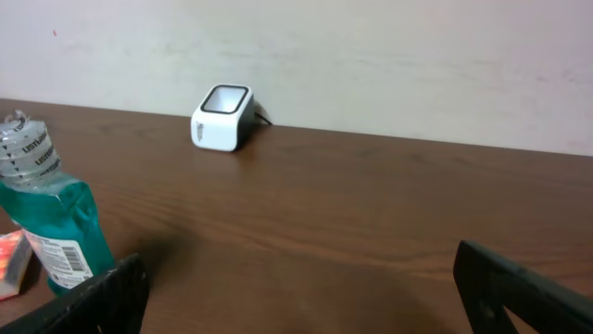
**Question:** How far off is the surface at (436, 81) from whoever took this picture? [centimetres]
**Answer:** About 51.6 cm

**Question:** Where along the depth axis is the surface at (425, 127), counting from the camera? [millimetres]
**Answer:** About 558 mm

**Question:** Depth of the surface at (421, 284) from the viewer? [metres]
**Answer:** About 0.290 m

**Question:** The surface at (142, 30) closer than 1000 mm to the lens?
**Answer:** Yes

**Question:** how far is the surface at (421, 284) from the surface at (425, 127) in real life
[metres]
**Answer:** About 0.348 m

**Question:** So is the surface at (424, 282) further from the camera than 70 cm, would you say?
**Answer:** No

